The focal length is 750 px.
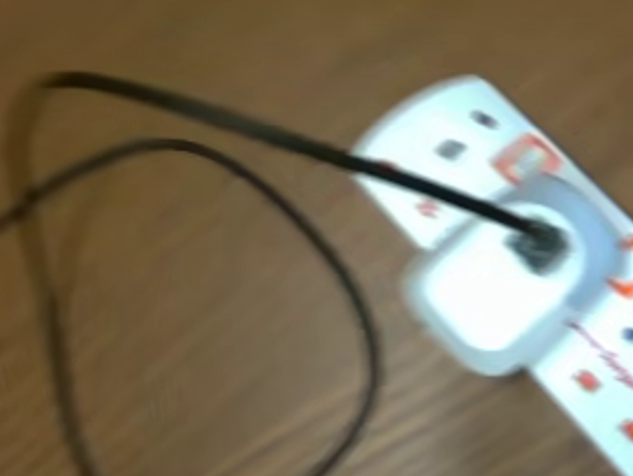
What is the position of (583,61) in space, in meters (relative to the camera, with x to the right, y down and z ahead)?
(0.109, -0.072, 0.313)

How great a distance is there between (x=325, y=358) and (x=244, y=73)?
0.462ft

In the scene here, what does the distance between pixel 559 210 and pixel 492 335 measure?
4.7 cm

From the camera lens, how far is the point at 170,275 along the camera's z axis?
356 millimetres

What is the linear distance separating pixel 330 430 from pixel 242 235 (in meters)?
0.096

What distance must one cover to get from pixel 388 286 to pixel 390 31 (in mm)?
115

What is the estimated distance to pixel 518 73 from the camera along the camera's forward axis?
0.320m

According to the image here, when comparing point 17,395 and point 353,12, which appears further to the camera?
point 17,395

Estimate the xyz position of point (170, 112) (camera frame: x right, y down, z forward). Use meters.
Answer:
(-0.072, -0.062, 0.370)

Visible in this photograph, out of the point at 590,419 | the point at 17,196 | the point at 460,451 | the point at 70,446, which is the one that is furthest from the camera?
the point at 17,196

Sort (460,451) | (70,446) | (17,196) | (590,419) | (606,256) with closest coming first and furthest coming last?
(606,256)
(590,419)
(460,451)
(70,446)
(17,196)

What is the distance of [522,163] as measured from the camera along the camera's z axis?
289mm

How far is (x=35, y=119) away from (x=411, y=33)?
20.2 centimetres

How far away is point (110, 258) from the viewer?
14.45 inches

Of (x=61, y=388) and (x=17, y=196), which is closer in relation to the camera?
(x=61, y=388)

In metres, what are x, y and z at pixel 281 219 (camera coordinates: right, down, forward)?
(-0.016, -0.008, 0.343)

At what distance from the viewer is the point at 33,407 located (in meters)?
0.367

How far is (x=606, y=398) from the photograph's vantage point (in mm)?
267

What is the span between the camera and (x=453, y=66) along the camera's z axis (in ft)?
1.081

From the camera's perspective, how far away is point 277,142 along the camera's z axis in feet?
1.131

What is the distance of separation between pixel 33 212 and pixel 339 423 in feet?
0.635

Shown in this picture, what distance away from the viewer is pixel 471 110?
0.979 feet

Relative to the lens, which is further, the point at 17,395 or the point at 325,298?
the point at 17,395
